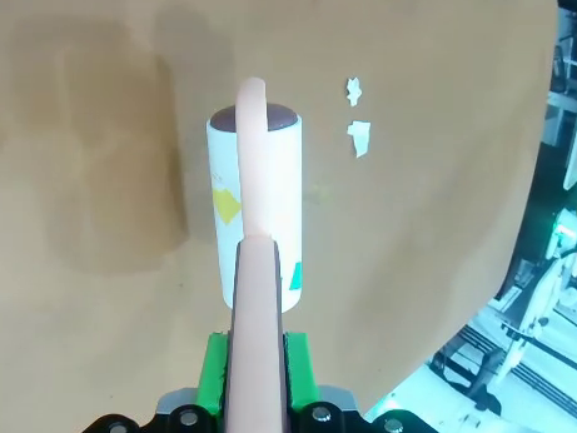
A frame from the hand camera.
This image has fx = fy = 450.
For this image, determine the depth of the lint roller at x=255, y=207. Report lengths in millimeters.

170

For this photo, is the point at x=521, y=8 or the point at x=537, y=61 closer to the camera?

point at x=521, y=8

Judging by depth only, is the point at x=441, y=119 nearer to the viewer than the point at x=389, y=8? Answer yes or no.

no

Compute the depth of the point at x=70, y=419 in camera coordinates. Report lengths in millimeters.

250

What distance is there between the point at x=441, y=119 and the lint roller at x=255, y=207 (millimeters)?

331

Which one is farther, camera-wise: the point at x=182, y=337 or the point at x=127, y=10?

point at x=182, y=337

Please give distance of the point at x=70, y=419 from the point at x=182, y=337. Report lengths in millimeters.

96

